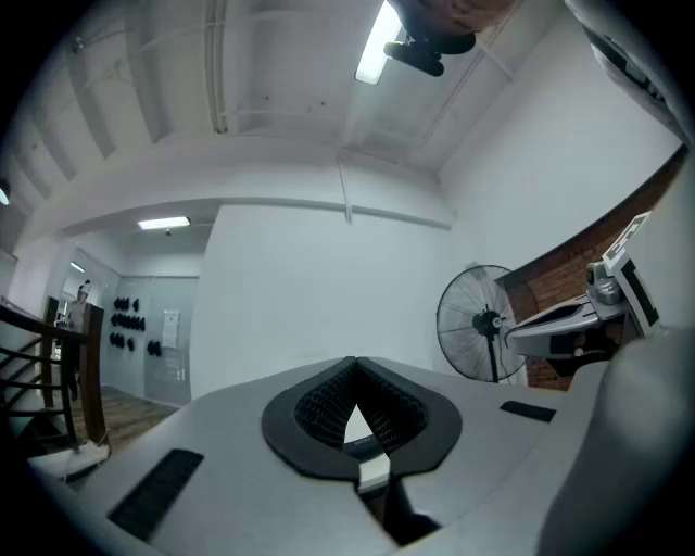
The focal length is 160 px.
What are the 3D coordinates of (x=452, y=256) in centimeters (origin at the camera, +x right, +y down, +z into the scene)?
(104.6, -21.5, 156.0)

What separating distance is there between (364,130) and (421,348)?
246.5 cm

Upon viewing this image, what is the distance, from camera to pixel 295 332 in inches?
35.23

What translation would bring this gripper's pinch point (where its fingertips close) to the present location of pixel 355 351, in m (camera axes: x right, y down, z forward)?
(0.011, 0.395, 0.829)

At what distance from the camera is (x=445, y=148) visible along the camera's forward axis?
70.10 inches

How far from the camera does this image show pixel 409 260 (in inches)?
53.87

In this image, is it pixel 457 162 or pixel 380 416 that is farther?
pixel 457 162

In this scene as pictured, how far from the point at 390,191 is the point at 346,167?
560 mm

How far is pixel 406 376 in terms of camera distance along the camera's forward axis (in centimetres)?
7.9

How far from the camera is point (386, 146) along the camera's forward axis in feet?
6.04

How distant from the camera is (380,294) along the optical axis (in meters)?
1.15

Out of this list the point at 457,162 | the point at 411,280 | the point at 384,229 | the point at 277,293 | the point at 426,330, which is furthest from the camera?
the point at 457,162

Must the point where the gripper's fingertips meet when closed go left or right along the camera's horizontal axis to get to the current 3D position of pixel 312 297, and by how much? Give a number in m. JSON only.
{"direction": "left", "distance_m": 0.262}

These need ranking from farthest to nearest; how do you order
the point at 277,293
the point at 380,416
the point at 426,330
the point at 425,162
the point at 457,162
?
the point at 425,162
the point at 457,162
the point at 426,330
the point at 277,293
the point at 380,416

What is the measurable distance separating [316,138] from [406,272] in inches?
79.93

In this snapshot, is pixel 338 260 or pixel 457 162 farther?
pixel 457 162

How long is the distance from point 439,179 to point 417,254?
163.1cm

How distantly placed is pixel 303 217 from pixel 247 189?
0.59 metres

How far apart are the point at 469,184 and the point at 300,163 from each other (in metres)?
2.02

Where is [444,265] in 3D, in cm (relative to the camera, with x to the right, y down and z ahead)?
(89.5, -11.5, 146.9)

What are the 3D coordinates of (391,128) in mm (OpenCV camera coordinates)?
(497, -1907, 1642)

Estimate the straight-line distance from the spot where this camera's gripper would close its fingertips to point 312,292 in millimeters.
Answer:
952

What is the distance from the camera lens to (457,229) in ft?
5.77

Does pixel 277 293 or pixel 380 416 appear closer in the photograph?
pixel 380 416

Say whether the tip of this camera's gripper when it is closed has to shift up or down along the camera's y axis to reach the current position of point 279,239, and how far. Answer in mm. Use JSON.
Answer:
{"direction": "up", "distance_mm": 330}

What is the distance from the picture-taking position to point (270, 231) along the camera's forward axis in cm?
112.6

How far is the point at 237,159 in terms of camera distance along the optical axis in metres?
1.31
